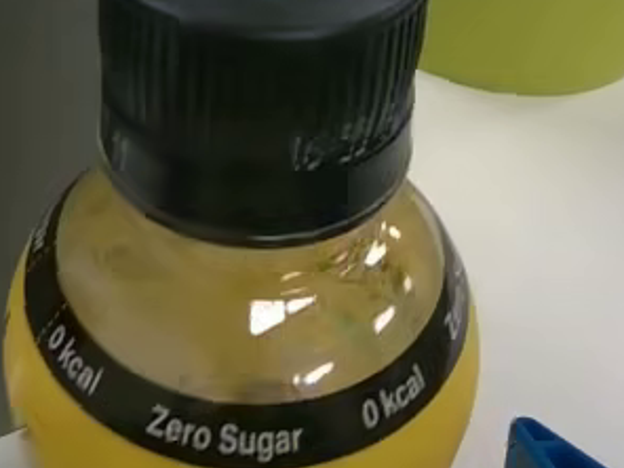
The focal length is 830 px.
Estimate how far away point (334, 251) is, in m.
0.085
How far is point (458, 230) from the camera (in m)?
0.334
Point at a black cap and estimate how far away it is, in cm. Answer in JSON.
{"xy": [270, 62], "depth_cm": 6.5}
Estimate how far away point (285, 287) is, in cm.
8.3
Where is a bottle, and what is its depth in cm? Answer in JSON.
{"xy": [235, 384], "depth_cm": 8.5}
